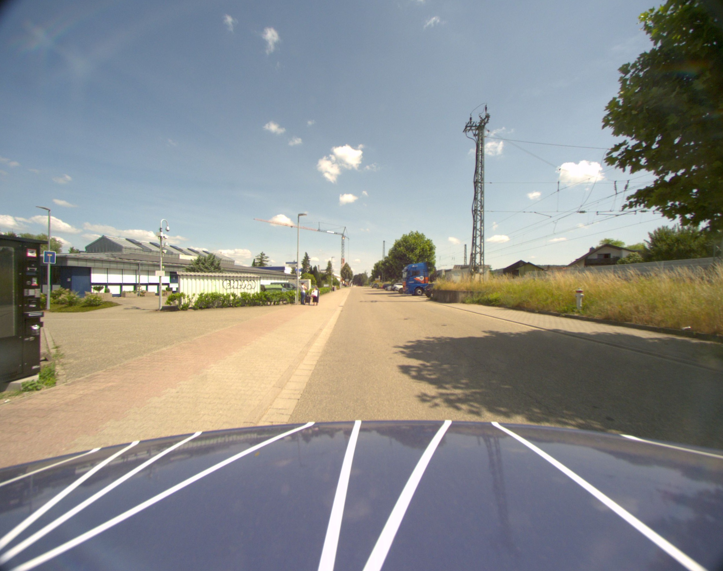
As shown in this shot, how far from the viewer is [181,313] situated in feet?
48.2

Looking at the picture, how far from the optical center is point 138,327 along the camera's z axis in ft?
32.4

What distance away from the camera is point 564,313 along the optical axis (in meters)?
11.3

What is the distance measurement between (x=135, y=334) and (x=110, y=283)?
20633 millimetres

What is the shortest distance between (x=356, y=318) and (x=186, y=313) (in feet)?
32.0

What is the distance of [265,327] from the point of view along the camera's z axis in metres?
9.45

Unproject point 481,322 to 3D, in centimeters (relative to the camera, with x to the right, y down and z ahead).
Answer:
(514, 156, 1143)

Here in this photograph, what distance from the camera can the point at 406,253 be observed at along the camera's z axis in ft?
120

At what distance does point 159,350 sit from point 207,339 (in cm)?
129

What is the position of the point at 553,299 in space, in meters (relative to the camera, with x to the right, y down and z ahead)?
(9.04, 0.64, 12.61)

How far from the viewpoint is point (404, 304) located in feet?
70.3

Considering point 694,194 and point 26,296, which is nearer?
point 26,296

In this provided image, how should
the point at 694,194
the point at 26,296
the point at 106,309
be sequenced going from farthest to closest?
the point at 106,309, the point at 694,194, the point at 26,296

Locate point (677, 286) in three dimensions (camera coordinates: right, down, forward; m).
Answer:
(9.97, 0.03, 8.50)

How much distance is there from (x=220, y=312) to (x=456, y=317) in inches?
494

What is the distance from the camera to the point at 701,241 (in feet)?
18.2

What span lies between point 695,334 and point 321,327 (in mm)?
10495

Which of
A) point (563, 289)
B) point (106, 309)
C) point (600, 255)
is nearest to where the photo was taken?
point (563, 289)

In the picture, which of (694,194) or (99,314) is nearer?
(694,194)

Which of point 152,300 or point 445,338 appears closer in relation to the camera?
point 445,338

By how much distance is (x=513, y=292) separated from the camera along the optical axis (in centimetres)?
1613

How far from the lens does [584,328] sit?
9.39 meters

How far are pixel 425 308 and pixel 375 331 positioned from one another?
9.23m
